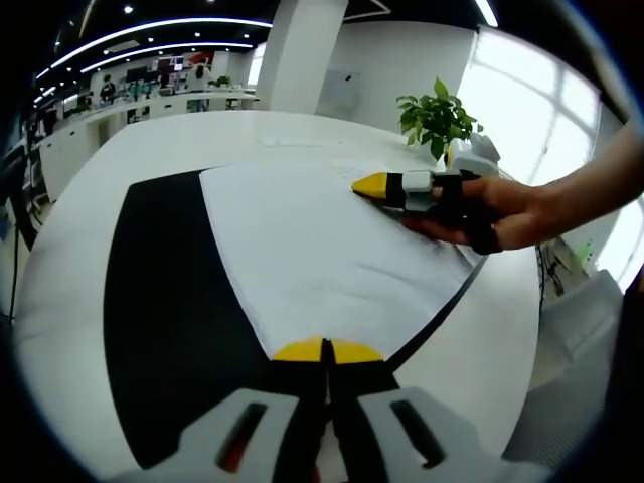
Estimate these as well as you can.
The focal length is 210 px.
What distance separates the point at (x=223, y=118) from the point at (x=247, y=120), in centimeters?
~9.4 centimeters.

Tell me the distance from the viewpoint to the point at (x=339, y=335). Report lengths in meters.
~0.125 meters.

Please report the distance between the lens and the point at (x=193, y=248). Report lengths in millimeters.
~153 millimeters.

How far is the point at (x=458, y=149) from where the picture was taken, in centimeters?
~19.5 centimeters.

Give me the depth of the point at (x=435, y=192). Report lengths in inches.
~7.7 inches.

